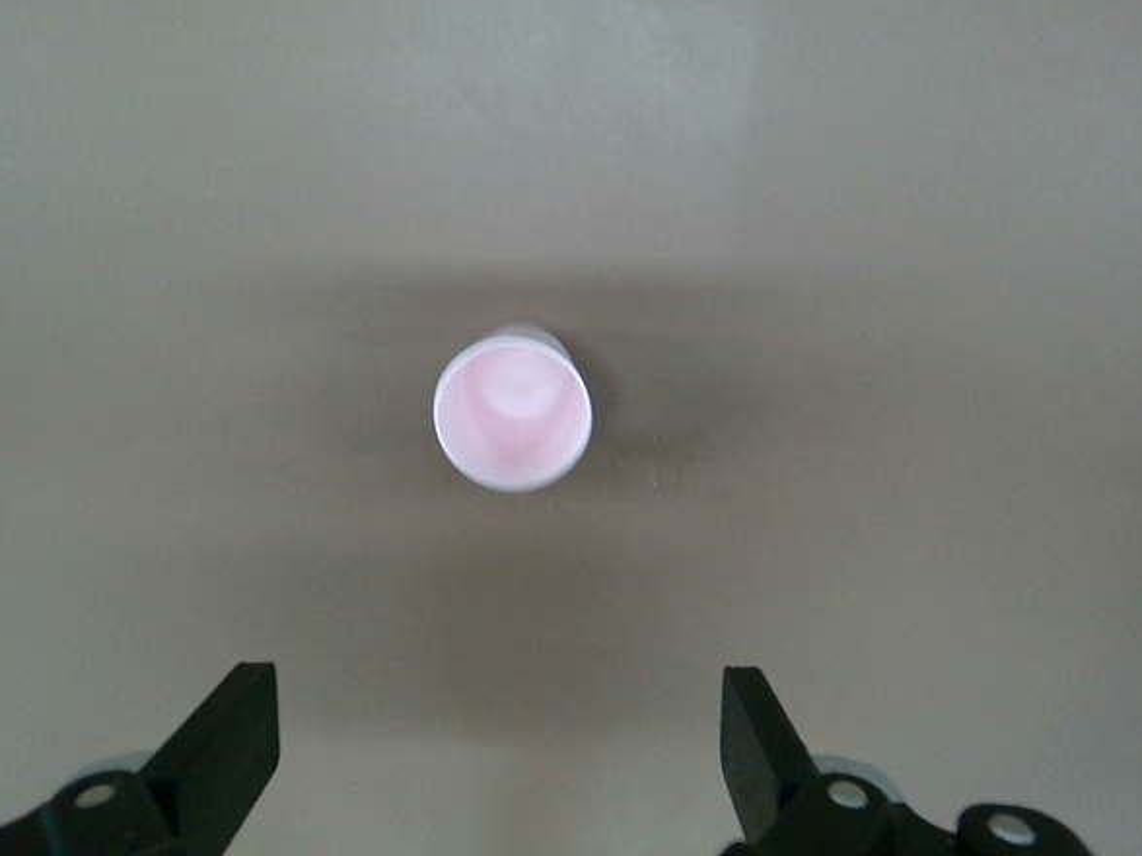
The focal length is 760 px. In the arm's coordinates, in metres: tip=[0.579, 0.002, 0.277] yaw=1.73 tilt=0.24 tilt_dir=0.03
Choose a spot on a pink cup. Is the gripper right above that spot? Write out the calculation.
Pink cup: pixel (512, 407)
Going straight down, the gripper lands at: (547, 345)
Offset right in the image ~ -0.019 m
Offset up in the image ~ -0.032 m
Image right, in the arm's axes = (cos(yaw), sin(yaw)) = (cos(1.73), sin(1.73)) = (-0.159, 0.987)
Image up, in the arm's axes = (-sin(yaw), cos(yaw)) = (-0.987, -0.159)
Move = offset right * image right + offset up * image up = -0.019 * (-0.159, 0.987) + (-0.032) * (-0.987, -0.159) = (0.035, -0.014) m
Target = tip + move = (0.579, 0.002) + (0.035, -0.014) = (0.614, -0.012) m
Distance to move = sqrt(0.035**2 + (-0.014)**2) = 0.038 m
Lined up (within 0.02 m)? 0.038 >= 0.02, so no
